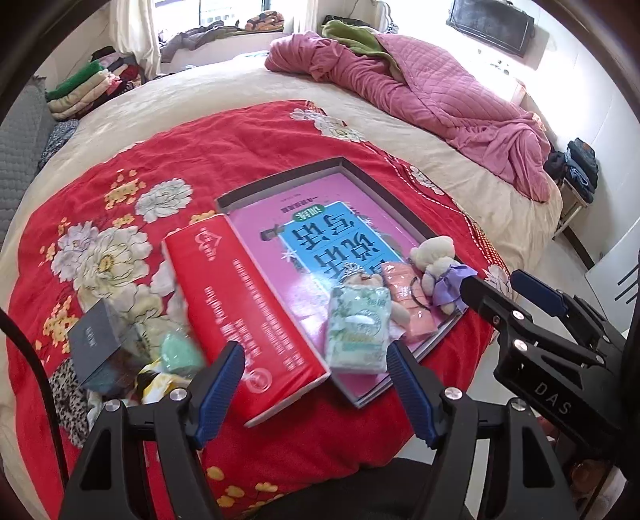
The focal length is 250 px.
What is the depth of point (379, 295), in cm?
21.4
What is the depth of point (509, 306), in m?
0.103
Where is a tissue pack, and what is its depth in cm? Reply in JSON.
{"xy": [358, 330], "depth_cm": 19.9}
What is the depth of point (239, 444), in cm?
18.7
